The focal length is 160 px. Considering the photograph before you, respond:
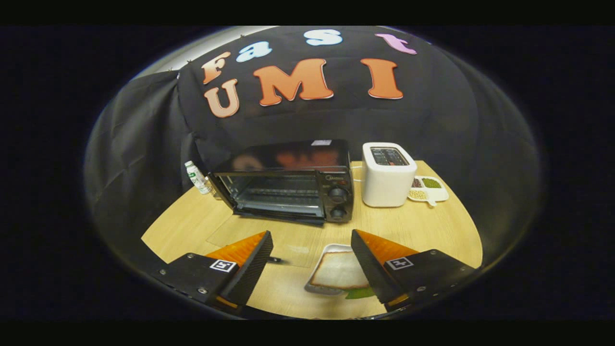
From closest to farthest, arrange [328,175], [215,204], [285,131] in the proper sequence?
[328,175] → [215,204] → [285,131]

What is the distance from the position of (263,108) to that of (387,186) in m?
0.739

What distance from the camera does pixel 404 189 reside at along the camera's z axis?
32.4cm

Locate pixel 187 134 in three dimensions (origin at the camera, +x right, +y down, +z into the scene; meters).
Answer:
(-1.039, -0.427, 0.960)

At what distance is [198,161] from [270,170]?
122.8 cm

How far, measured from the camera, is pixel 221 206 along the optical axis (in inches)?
20.77

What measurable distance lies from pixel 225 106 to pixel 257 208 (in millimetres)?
786

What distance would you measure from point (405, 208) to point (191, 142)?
1.485 metres

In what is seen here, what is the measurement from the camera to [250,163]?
1.176 feet

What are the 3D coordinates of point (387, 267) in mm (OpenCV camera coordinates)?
(43, 56, 67)

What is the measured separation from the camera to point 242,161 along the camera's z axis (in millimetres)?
383

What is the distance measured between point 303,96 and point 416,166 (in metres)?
0.603

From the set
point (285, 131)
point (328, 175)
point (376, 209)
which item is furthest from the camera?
point (285, 131)

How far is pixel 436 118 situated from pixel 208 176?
0.960 metres

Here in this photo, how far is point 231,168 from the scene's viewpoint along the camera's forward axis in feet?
1.139

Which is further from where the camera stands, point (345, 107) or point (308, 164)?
point (345, 107)

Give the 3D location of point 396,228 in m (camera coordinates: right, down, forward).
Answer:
(0.200, 0.134, 0.314)

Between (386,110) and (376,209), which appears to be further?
(386,110)

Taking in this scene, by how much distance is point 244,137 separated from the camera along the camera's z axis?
889 mm

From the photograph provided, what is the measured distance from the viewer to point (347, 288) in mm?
202

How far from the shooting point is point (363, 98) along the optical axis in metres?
0.588

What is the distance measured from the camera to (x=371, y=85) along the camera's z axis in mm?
536
